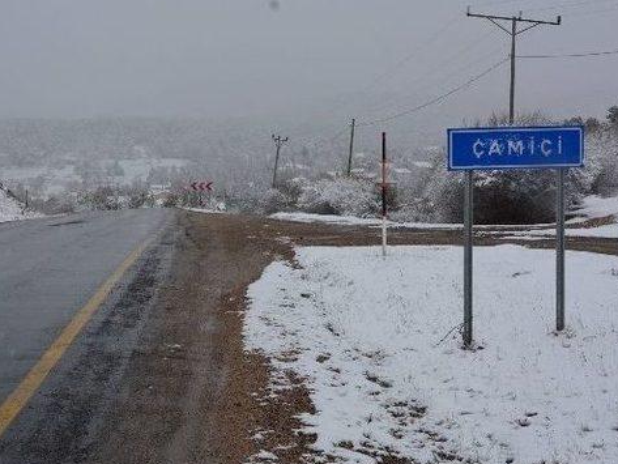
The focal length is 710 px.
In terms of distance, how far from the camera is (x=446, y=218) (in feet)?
116

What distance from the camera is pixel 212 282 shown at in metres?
11.7

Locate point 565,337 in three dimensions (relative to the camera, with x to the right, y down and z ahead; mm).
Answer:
(2646, 1094, 7533)

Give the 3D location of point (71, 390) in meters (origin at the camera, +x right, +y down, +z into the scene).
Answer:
(-2.00, 1.33, 5.89)

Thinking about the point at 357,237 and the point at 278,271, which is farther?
the point at 357,237

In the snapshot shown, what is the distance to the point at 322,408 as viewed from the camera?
589cm

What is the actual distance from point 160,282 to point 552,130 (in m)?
6.54

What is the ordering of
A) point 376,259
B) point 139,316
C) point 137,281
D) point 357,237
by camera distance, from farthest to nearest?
point 357,237, point 376,259, point 137,281, point 139,316

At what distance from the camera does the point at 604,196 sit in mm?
35911

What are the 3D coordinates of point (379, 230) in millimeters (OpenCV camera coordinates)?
(2346, -46, 23871)

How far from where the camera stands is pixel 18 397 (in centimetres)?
558

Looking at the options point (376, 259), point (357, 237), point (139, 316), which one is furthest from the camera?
point (357, 237)

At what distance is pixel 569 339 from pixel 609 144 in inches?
1349

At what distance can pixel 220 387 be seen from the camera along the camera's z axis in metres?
6.24

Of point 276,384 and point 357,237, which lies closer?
point 276,384

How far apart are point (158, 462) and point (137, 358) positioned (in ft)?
8.03

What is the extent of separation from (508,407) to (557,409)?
38 centimetres

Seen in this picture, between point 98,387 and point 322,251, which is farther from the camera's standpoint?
point 322,251

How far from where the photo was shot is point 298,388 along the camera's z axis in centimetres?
635

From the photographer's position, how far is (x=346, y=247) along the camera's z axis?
54.0 feet

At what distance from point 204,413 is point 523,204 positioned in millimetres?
27729

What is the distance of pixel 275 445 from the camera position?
5099 mm

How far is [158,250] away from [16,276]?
189 inches
